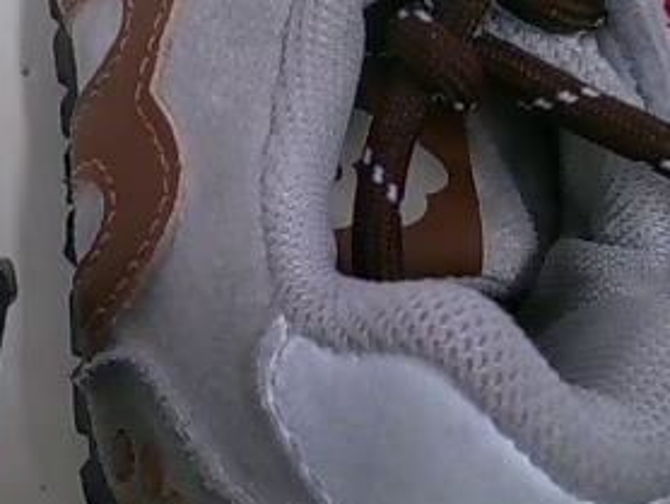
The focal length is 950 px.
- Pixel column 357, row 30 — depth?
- 8.1cm
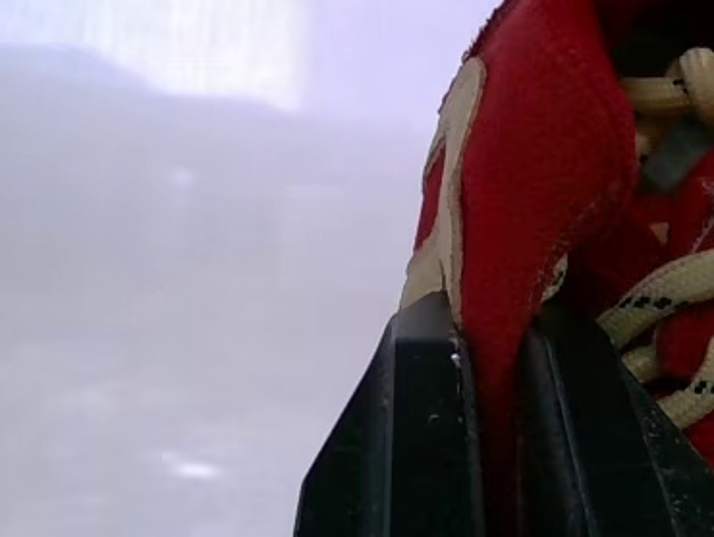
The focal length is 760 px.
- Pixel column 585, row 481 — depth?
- 6.2cm
